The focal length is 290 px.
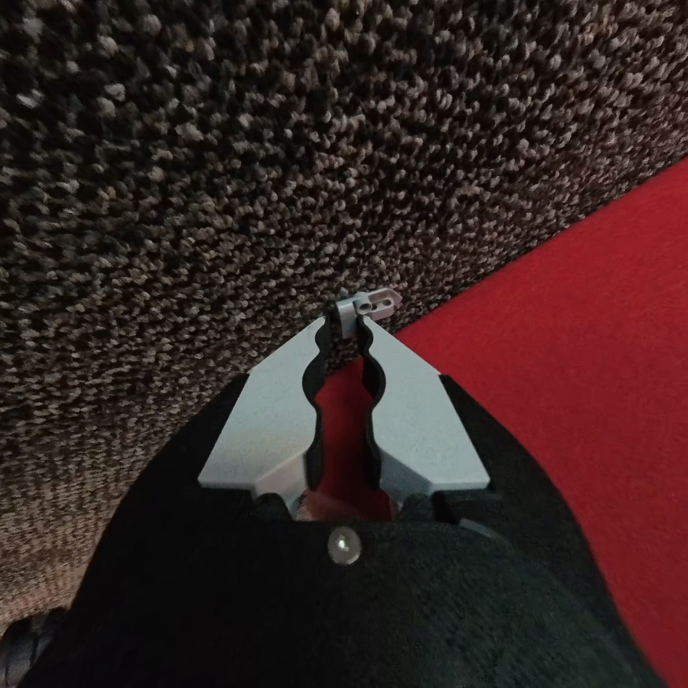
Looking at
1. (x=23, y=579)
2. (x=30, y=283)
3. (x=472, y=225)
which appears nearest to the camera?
(x=30, y=283)

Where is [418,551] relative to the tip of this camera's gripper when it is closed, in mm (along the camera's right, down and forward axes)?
(13, 50, -104)

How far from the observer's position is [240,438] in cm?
7.3

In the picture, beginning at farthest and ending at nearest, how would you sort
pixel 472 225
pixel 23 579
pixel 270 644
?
1. pixel 23 579
2. pixel 472 225
3. pixel 270 644

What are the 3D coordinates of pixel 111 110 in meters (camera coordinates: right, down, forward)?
(-0.060, -0.061, 0.075)

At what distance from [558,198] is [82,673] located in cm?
21.3

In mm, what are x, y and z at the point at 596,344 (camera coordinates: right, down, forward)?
(97, 0, 111)

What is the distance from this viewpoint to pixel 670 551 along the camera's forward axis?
75 mm

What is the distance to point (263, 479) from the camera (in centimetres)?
6.4

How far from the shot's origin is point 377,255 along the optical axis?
5.34 inches

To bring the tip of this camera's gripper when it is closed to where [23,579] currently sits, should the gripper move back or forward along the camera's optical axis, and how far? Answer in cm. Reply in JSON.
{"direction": "forward", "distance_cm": 11.5}

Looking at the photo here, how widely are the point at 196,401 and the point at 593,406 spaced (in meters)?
0.185

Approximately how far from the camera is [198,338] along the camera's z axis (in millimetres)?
135

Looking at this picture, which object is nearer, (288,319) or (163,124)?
(163,124)

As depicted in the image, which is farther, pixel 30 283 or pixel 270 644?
pixel 30 283

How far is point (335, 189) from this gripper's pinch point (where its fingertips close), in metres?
0.062

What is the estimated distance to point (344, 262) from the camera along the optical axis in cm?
13.2

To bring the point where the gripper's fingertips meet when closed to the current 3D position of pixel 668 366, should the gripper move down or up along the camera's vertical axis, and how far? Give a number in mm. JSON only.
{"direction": "down", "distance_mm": 22}

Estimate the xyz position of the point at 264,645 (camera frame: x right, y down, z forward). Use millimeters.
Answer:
(-11, 41, 40)

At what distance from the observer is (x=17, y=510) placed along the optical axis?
185mm

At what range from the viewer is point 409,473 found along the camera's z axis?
2.57 inches

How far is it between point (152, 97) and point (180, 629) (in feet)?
0.373

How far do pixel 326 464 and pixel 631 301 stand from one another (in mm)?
142

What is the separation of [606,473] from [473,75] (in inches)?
5.30

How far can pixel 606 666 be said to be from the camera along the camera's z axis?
0.125 feet

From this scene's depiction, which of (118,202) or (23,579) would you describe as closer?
(118,202)

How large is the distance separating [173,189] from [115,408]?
0.393ft
